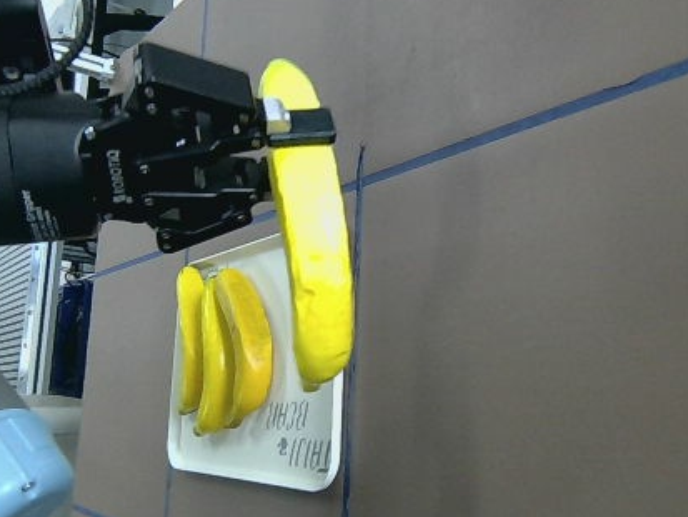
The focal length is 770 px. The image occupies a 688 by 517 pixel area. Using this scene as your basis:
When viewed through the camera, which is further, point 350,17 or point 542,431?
point 350,17

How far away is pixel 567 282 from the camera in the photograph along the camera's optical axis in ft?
1.743

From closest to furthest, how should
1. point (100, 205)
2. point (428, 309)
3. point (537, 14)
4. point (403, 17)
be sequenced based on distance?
point (100, 205), point (537, 14), point (428, 309), point (403, 17)

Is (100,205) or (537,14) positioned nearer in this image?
(100,205)

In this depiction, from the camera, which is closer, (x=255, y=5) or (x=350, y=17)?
(x=350, y=17)

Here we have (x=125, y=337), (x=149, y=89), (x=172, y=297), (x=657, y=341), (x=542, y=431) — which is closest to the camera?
(x=149, y=89)

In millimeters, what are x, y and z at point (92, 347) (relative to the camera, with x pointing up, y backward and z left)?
(-156, -1357, 437)

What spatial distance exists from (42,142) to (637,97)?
36.6 centimetres

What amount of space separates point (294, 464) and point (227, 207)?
42.8 cm

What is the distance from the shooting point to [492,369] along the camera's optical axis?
577 millimetres

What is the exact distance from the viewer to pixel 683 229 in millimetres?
464

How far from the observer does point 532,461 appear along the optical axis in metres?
0.532

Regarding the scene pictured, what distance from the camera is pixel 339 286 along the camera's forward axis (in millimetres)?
421

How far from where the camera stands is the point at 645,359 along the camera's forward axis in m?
0.472

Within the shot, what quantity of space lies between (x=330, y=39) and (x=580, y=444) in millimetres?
526

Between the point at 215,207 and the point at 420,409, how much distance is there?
29.7 cm

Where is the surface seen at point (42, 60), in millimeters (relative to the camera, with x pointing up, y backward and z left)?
(103, -412, 157)

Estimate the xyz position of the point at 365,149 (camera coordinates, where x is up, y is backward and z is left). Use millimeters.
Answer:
(107, -759, -22)

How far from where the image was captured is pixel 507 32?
61.8cm

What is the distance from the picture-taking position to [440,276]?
0.641m

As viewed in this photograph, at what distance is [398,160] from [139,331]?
2.058 ft

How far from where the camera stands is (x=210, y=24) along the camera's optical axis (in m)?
1.128

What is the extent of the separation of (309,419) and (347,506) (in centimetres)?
10.3
